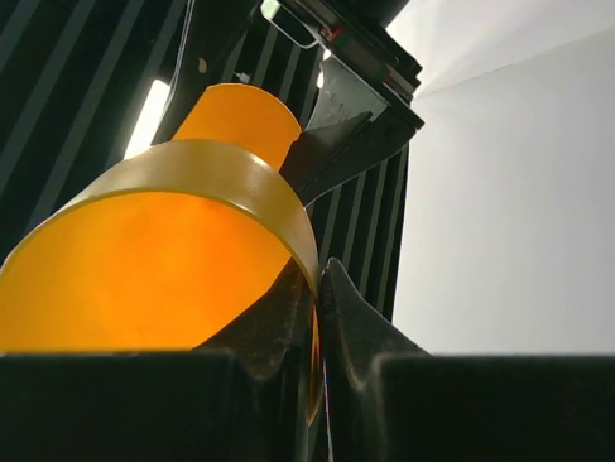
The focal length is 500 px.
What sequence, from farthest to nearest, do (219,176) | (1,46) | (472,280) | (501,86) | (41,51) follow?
(41,51) → (1,46) → (501,86) → (472,280) → (219,176)

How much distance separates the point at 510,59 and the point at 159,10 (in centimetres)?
165.0

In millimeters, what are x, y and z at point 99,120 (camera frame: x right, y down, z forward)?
(-791, -421, 1884)

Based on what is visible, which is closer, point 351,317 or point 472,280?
point 351,317

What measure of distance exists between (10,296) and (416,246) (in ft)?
3.10

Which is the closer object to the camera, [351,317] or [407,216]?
[351,317]

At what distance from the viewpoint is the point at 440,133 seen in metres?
1.08

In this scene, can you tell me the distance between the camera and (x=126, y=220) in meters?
0.16

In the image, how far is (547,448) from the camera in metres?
0.03

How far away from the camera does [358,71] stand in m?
0.20

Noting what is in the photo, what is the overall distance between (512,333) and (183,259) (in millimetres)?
743

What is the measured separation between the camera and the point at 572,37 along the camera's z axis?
85.8 cm

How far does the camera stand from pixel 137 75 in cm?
199.9

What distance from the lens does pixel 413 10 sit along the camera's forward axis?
2.891ft

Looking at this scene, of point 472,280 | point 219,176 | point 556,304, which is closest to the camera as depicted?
point 219,176

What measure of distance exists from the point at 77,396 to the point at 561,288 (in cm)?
83.8

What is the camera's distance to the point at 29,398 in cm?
3.4

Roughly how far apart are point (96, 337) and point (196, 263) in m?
0.04

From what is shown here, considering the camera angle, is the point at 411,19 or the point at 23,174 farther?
the point at 23,174

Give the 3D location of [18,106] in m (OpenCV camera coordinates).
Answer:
(-0.970, -0.418, 1.663)

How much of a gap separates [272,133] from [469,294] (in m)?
0.72

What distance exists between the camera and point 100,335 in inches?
6.07

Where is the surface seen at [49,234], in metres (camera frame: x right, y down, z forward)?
(-0.069, 0.001, 0.134)
